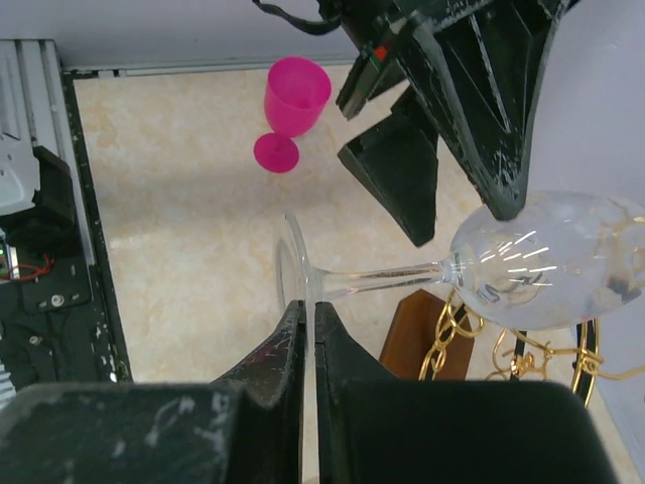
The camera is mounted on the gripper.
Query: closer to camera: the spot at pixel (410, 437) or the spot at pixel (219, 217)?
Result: the spot at pixel (410, 437)
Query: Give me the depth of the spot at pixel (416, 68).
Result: 14.9 cm
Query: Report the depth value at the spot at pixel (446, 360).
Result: 59.7 cm
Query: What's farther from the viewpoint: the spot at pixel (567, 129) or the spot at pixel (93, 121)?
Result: the spot at pixel (567, 129)
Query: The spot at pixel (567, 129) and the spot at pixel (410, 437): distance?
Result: 78.7 cm
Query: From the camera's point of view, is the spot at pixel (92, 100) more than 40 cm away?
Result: yes
